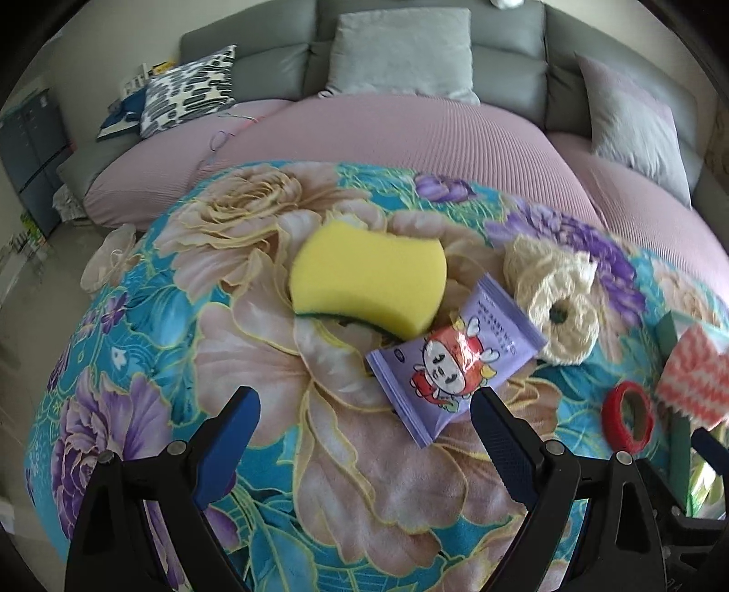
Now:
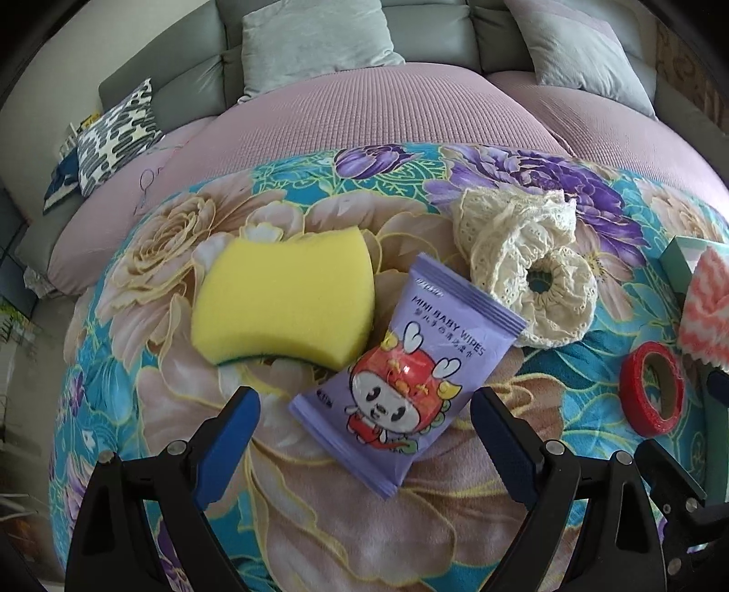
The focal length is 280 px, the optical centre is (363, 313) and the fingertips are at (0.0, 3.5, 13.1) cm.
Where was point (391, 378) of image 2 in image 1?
[454, 350]
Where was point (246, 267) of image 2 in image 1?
[349, 244]
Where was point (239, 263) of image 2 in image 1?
[340, 238]
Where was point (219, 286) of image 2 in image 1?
[322, 250]
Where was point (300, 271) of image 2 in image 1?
[395, 259]
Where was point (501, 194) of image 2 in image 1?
[542, 245]
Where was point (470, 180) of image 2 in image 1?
[520, 228]
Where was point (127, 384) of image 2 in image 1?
[187, 313]
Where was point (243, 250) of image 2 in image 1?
[343, 228]
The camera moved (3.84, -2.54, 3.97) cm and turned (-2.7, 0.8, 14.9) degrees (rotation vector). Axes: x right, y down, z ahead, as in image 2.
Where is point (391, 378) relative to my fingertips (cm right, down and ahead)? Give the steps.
In image 1: (454, 350)
Lens distortion: small
With the camera's turn undone = (454, 350) rotated by (2.7, -0.8, -14.9) degrees = (454, 313)
Shift in y = 313 - 378 = -65 px
Pixels from centre = 313 - 313 = 0 px
Depth = (focal length × move down - pixels from centre × move ahead) / shift = (280 × (-2.54) - 0 × 3.97) / (-65) = (-711.2 - 0) / (-65) = -711.2 / (-65) = 10.9 cm
Right of the camera = (x - centre x) × depth / focal length = (391 - 363) × 10.9 / 280 = 1.1 cm
Down from the camera = (y - centre y) × depth / focal length = (378 - 313) × 10.9 / 280 = 2.5 cm
Offset = (right, down, depth) - fingertips = (1.1, 2.5, 10.9) - (0.0, 3.5, 13.1) = (1.1, -1.0, -2.2) cm
Between the fingers? maybe
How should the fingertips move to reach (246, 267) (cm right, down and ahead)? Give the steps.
In image 1: (349, 244)
Lens distortion: too large to triangulate
Estimated depth ≈ 14.3 cm
Right of the camera ≈ -6.4 cm
Down from the camera ≈ -2.5 cm
Offset = (right, down, depth) - fingertips = (-6.4, -2.5, 14.3) - (0.0, 3.5, 13.1) = (-6.4, -6.0, 1.2) cm
Between the fingers? no
